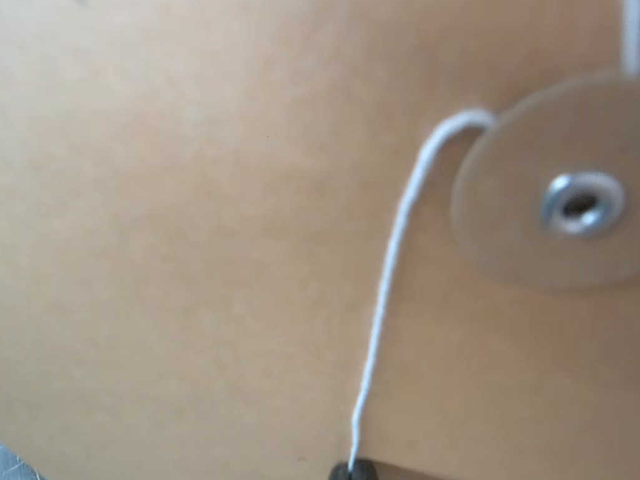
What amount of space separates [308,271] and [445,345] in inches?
0.99

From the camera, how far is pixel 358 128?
0.05 metres

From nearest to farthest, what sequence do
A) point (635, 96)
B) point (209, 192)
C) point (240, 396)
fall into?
point (635, 96), point (209, 192), point (240, 396)

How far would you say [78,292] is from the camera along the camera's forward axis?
8.6 centimetres

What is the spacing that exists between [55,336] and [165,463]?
43 mm

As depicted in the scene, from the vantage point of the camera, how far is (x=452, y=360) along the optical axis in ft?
0.22

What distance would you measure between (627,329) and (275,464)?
3.14 inches

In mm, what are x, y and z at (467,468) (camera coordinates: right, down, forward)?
(30, 43, 81)

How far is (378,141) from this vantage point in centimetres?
5.3

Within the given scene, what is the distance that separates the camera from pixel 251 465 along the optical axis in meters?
0.10

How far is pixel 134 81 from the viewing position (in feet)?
0.20

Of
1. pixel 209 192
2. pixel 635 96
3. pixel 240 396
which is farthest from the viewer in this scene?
pixel 240 396

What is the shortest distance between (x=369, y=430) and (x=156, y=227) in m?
0.05

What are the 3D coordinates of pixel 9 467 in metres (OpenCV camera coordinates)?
(-0.353, 0.245, 0.507)

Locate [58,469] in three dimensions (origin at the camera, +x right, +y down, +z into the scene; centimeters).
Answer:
(-7.7, 6.4, 13.0)

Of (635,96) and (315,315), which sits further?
(315,315)

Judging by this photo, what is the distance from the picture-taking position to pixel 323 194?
0.194 feet

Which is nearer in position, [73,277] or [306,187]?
[306,187]

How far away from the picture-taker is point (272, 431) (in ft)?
0.30

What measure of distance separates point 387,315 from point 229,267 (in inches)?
1.07

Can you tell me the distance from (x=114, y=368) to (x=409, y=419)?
65mm

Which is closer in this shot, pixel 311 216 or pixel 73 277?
pixel 311 216

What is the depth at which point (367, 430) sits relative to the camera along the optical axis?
83 millimetres
